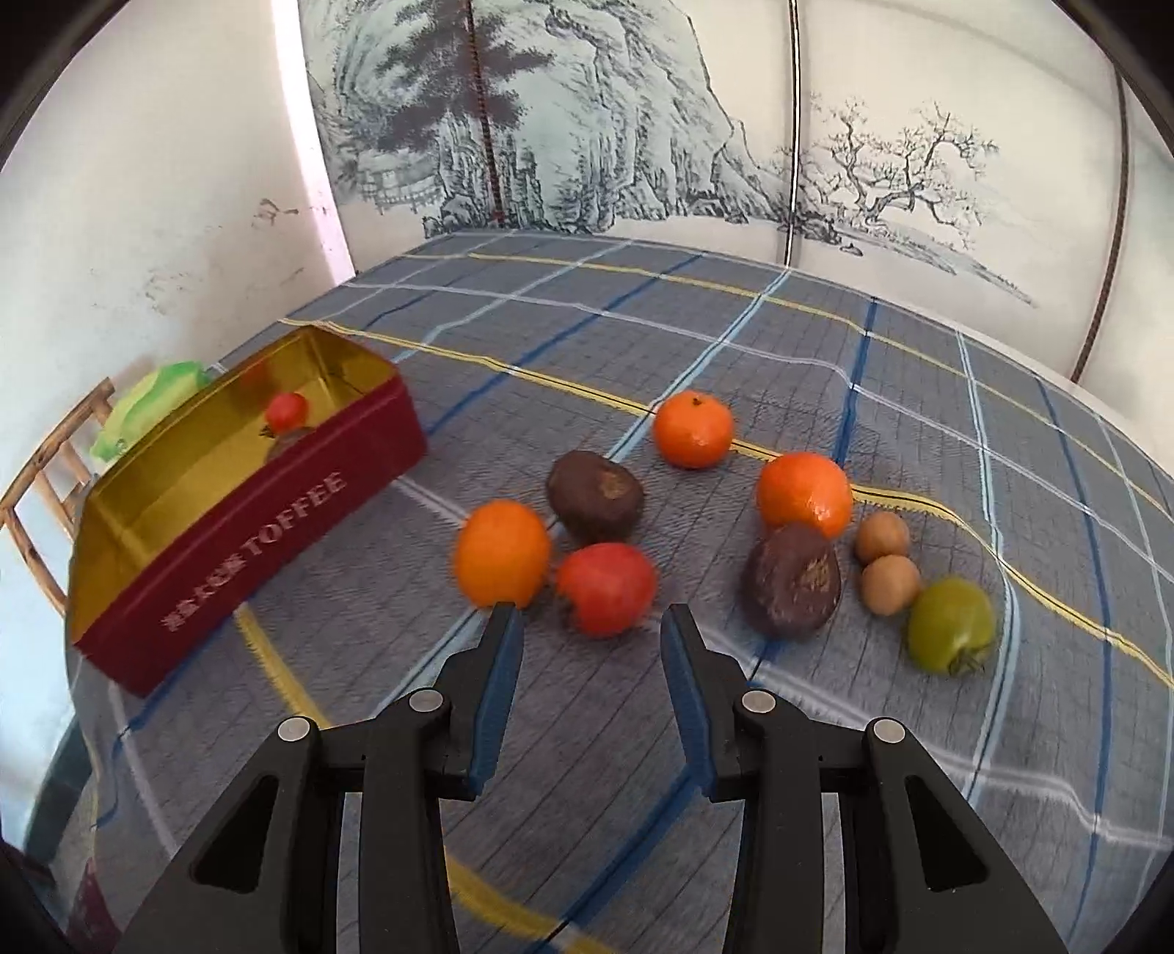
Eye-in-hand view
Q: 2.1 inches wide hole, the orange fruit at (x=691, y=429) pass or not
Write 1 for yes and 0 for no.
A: 1
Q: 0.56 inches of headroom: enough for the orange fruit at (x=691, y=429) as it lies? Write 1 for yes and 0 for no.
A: 0
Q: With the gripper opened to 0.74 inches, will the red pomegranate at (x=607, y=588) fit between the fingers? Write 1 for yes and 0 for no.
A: 0
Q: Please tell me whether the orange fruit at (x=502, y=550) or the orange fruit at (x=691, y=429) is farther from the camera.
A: The orange fruit at (x=691, y=429) is more distant.
